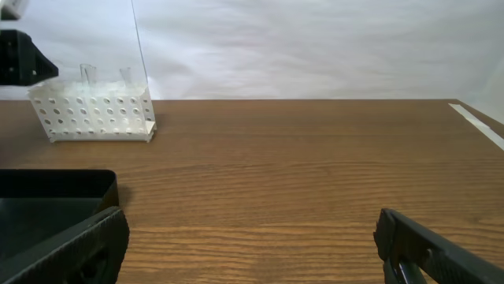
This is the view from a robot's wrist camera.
Does the translucent white rack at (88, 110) appear on the left or right relative to the tool tip?
A. left
B. right
A
Along the direction of approach, how far does the translucent white rack lie ahead of the tips?
A. 63.2 cm
B. 285.3 cm
C. 134.3 cm
D. 29.7 cm
D
